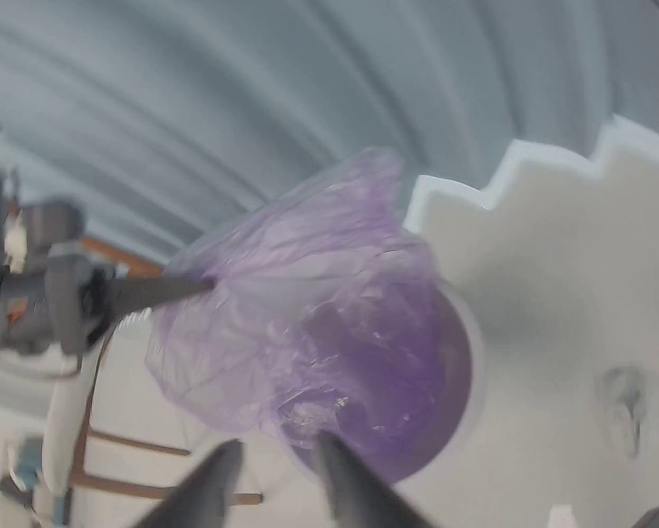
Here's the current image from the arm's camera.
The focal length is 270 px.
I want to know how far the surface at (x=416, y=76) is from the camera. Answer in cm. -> 38.7 centimetres.
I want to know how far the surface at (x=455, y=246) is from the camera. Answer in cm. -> 49.1 centimetres.
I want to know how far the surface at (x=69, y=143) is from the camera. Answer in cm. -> 42.8 centimetres.
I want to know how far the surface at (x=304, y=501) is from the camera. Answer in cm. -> 40.3 centimetres.
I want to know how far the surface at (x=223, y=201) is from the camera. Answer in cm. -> 64.6 centimetres.
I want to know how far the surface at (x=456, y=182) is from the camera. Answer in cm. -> 55.0 centimetres.
